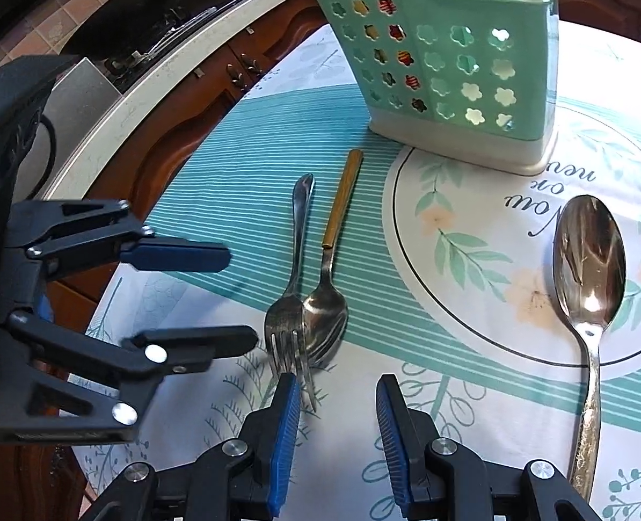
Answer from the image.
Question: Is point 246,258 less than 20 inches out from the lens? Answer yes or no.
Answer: yes

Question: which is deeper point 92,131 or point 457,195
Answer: point 92,131

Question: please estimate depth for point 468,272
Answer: approximately 5.8 inches

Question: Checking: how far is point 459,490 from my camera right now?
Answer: approximately 2.2 inches

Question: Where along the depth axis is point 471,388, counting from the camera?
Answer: approximately 4.7 inches

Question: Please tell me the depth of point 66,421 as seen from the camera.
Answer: approximately 2.9 inches

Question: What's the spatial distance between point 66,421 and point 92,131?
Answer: approximately 15.4 inches

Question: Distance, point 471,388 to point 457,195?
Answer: approximately 4.2 inches

